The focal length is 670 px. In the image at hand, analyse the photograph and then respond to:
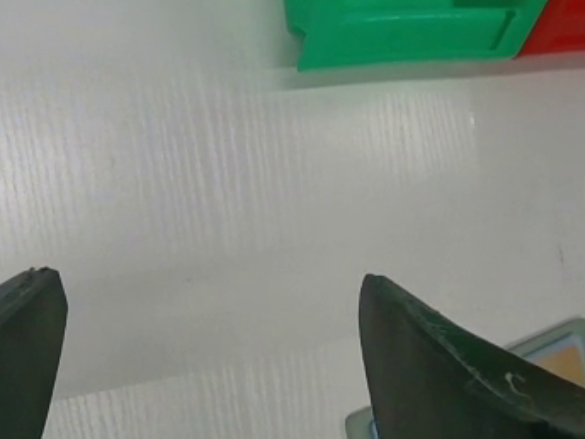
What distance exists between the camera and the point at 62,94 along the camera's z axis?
0.925 feet

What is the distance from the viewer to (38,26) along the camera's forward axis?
27.9cm

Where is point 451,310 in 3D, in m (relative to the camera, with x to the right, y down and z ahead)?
(0.082, 0.048, 0.358)

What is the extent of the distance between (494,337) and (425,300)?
0.157ft

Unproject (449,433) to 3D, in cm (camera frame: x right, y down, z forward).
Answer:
(2.0, 2.8, 8.9)

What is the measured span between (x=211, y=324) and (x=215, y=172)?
0.070 meters

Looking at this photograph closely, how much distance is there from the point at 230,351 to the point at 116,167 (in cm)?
9.9

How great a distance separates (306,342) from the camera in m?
0.323

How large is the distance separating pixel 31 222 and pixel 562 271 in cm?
28.8

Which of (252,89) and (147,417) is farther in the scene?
(252,89)

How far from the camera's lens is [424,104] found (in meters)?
0.358

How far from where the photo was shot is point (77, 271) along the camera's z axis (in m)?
0.281

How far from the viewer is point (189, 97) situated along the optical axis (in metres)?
0.305

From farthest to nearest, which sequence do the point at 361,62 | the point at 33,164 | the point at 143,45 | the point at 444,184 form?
the point at 444,184
the point at 361,62
the point at 143,45
the point at 33,164

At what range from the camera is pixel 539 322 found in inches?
15.04

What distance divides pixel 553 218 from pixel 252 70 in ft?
0.635

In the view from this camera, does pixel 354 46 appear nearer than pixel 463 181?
Yes

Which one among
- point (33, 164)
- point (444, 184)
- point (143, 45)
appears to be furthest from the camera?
point (444, 184)

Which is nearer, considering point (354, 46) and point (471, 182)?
point (354, 46)

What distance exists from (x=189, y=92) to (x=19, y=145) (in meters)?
0.080

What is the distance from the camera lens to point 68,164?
0.282m

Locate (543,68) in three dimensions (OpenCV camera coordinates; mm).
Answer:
(142, -86, 392)

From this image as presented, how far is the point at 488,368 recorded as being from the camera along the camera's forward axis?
92 millimetres
